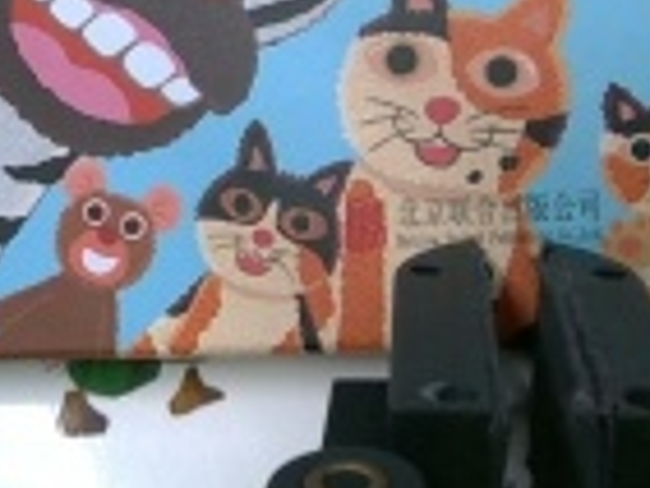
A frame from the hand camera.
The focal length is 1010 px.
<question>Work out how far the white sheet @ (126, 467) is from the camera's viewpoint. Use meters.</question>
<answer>0.118 m</answer>
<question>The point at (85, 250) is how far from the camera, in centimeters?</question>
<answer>10.2 cm</answer>
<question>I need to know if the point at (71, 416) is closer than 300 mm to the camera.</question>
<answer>Yes</answer>
